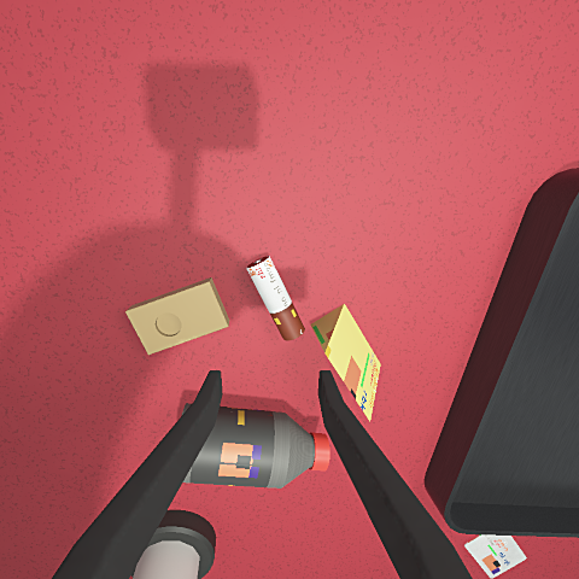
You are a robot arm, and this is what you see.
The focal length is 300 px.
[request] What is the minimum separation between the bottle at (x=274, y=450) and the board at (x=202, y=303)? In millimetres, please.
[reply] 52
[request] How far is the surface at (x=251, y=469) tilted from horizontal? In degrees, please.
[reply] 9
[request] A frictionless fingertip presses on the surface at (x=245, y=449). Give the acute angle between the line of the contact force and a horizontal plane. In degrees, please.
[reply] 52
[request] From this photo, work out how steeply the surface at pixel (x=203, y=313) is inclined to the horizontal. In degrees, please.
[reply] 0
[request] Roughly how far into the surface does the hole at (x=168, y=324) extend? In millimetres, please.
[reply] 4
